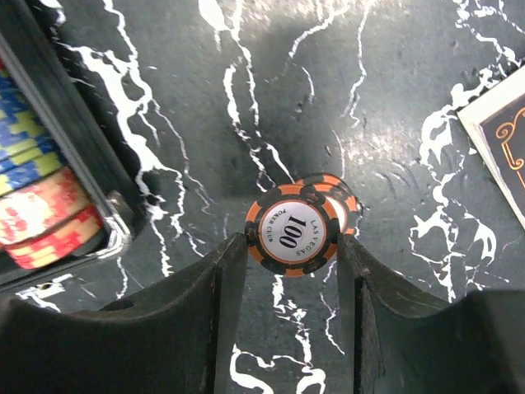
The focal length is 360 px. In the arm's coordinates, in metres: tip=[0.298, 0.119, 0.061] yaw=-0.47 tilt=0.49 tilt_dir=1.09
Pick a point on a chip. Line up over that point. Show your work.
Chip: pixel (292, 222)
Going straight down, the gripper lands at: (290, 242)
Offset right in the image ≈ 0.001 m
Offset up in the image ≈ 0.011 m
Image right, in the arm's axes = (cos(yaw), sin(yaw)) = (cos(-0.47), sin(-0.47)) = (0.892, -0.453)
Image up, in the arm's axes = (-sin(yaw), cos(yaw)) = (0.453, 0.892)
Move = offset right × image right + offset up × image up = 0.001 × (0.892, -0.453) + 0.011 × (0.453, 0.892) = (0.006, 0.009) m
Target = tip + move = (0.298, 0.119) + (0.006, 0.009) = (0.304, 0.128) m
Distance to move = √(0.006² + 0.009²) = 0.011 m
Lined up before the move (within 0.02 m)? 0.011 < 0.02, so yes
